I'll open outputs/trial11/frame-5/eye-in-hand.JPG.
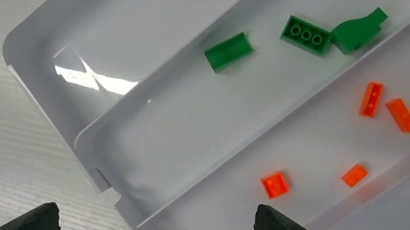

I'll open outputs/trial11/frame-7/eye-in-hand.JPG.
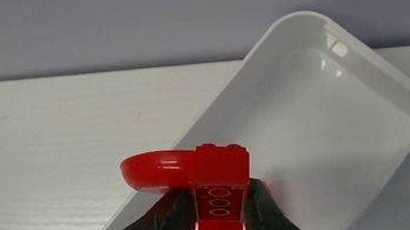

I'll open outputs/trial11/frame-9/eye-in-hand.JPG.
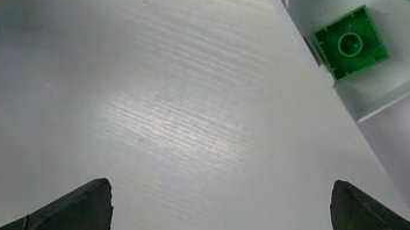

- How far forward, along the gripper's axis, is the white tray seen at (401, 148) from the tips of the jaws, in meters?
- Looking down the gripper's axis, the fingertips are behind the white tray seen at (401, 148) by 0.088 meters.
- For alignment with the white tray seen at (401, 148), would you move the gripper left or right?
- The side of the gripper that the white tray seen at (401, 148) is on is the right.
